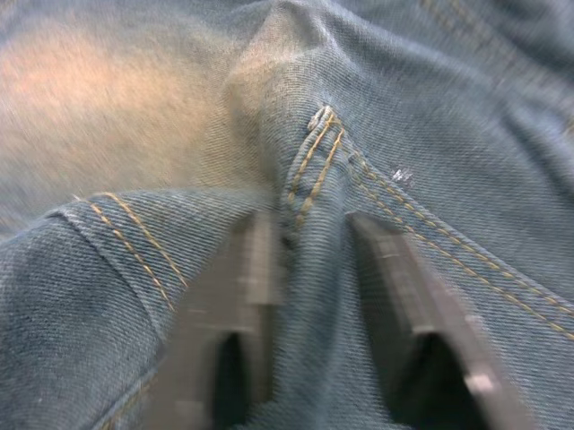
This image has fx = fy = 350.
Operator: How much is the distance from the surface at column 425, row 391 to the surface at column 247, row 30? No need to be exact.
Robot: approx. 14 cm
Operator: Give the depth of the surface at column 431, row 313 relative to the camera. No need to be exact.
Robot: approx. 6 cm
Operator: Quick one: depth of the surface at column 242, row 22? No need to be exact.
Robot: approx. 15 cm
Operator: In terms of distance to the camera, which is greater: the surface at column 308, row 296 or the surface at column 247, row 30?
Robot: the surface at column 247, row 30
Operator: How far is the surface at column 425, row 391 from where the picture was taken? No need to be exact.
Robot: approx. 6 cm
